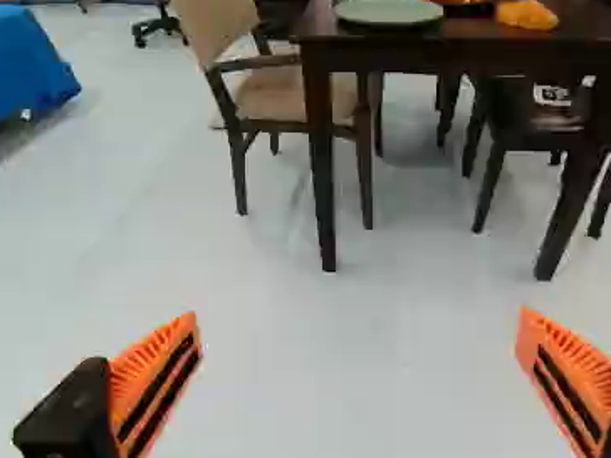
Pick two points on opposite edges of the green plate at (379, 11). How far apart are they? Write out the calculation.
Actual size ≈ 23.4 cm
Edges: (336, 11), (442, 11)
Size in the image = 442 - 336 = 106 px
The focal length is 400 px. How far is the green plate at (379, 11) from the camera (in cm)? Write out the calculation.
Depth = focal length * actual size / size in the image = 400 * 23.4 / 106 = 88.3 cm
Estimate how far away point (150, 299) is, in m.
1.16
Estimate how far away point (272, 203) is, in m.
1.50
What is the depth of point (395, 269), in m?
1.25
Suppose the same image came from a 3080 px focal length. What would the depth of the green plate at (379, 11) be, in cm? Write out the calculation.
Depth = focal length * actual size / size in the image = 3080 * 23.4 / 106 = 679.9 cm
